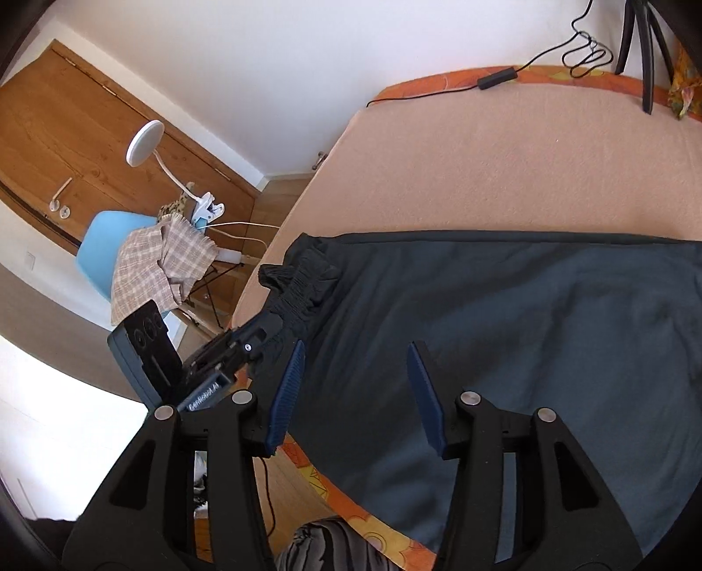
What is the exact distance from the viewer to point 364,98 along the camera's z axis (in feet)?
1.92

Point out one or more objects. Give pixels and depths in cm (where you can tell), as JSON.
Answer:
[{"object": "blue chair", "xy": [105, 251]}, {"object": "pants", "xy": [527, 334], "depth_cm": 15.8}, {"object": "waistband", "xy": [303, 281]}, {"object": "clip lamp", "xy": [145, 145], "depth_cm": 35.6}]

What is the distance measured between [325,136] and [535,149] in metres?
0.78

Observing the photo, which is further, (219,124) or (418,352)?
(219,124)

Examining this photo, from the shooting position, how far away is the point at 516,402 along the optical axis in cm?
14.4

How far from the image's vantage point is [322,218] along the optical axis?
1.317ft

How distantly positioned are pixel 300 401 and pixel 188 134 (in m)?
1.64

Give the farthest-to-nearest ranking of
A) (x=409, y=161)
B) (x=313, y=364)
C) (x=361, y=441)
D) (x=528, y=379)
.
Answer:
(x=409, y=161)
(x=313, y=364)
(x=361, y=441)
(x=528, y=379)

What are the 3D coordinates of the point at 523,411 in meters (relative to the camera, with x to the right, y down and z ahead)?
(0.111, 0.088, 0.138)

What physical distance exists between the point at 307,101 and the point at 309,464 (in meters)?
0.87

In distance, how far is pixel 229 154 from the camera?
1.41m

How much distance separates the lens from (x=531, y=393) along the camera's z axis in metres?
0.14

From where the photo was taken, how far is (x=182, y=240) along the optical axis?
1.950 ft

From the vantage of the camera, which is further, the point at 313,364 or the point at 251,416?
the point at 313,364

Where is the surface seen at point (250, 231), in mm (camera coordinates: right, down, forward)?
(-602, -271, 1505)

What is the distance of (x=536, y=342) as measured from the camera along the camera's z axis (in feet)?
0.50

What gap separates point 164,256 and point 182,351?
1.25 meters

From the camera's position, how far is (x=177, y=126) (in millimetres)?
1156
